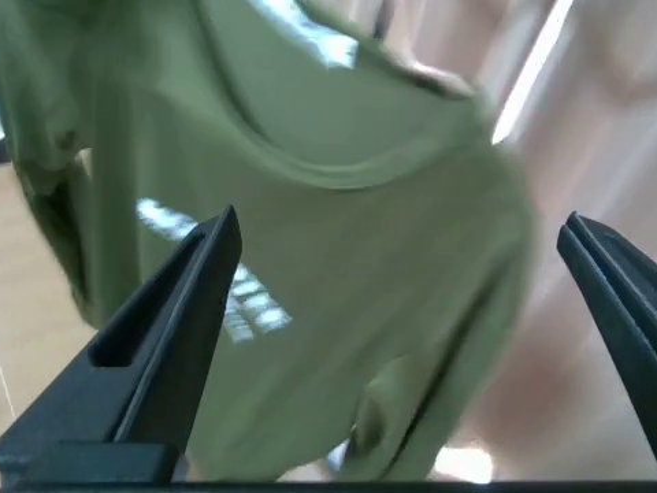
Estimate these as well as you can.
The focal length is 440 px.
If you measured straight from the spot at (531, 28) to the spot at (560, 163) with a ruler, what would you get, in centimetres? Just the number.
18.4

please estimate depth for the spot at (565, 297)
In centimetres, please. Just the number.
66.5

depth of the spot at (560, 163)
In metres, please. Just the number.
0.591

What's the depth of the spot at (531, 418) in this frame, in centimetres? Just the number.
82.0

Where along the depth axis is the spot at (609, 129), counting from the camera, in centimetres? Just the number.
52.6

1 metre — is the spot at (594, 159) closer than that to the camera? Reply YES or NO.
YES

